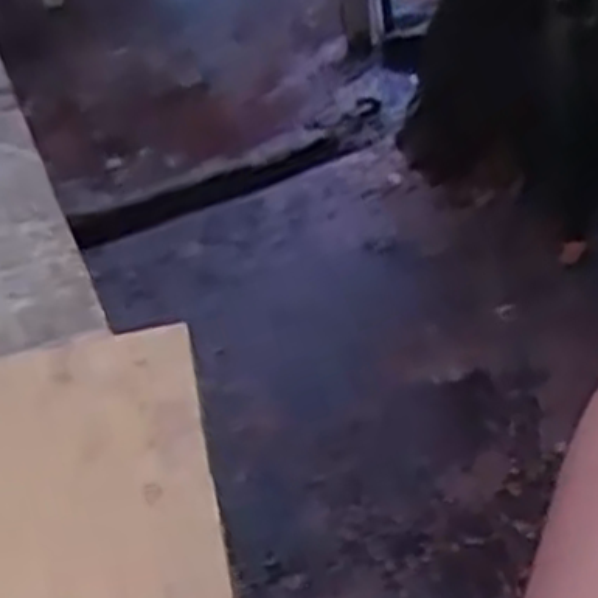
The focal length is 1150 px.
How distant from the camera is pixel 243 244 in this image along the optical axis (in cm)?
251.7

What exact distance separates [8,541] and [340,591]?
1.056 meters

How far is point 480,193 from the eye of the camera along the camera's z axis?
2359mm

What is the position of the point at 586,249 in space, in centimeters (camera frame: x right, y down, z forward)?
(53.0, -8.9, 214.0)

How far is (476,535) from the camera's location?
170.4 centimetres

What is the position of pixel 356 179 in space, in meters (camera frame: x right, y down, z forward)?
(0.131, -0.267, 2.651)

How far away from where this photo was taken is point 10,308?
0.895 meters

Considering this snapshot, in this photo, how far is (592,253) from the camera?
2.147 meters

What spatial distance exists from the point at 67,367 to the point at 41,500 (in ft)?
0.353

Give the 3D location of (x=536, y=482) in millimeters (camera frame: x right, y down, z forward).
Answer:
(371, 286, 1767)

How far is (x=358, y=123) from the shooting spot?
2.950 m

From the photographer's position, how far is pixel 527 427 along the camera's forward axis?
1.832 m

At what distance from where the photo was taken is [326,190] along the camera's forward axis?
261.5 cm

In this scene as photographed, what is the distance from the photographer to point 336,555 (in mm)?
1709
